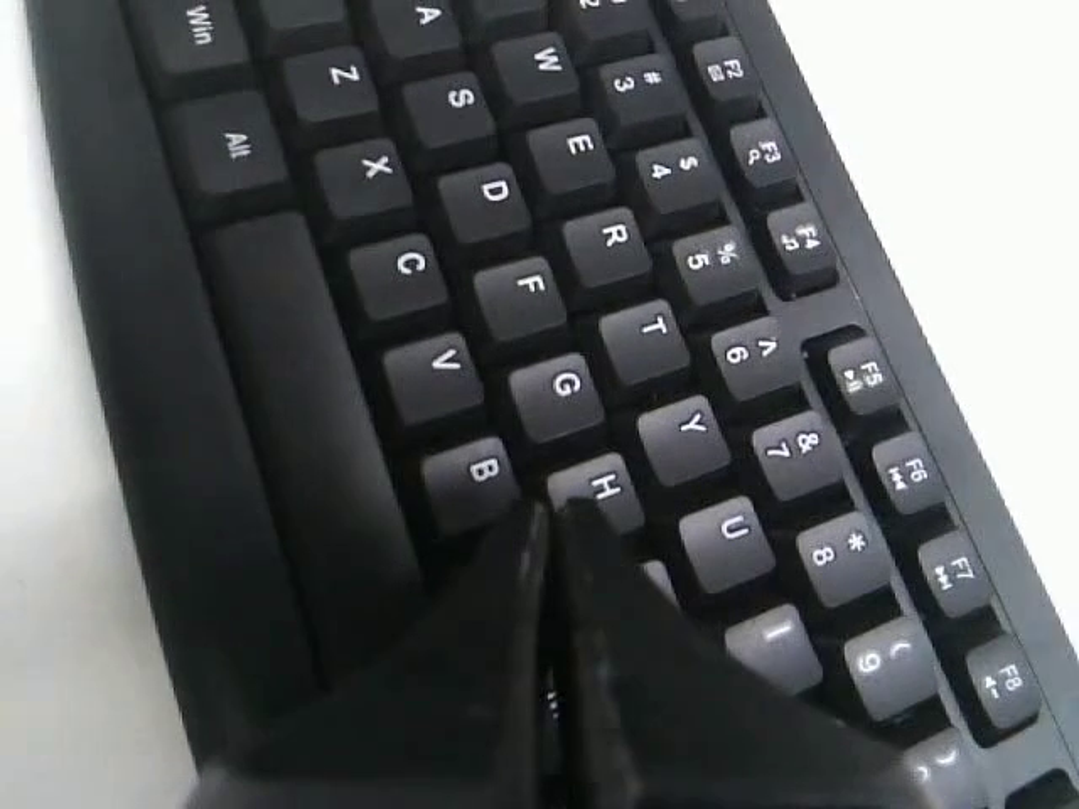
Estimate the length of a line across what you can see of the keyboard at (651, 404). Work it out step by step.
True span ≈ 15.0 cm
Edges: (105, 404), (955, 404)
Span in the image = 955 - 105 = 850 px
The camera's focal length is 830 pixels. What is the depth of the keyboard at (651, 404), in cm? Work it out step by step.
Depth = focal length × true span / span in the image = 830 × 15.0 / 850 = 14.6 cm
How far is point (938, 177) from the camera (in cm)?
19.8
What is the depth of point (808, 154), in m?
0.167
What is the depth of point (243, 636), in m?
0.125
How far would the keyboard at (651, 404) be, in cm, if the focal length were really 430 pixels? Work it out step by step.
Depth = focal length × true span / span in the image = 430 × 15.0 / 850 = 7.6 cm
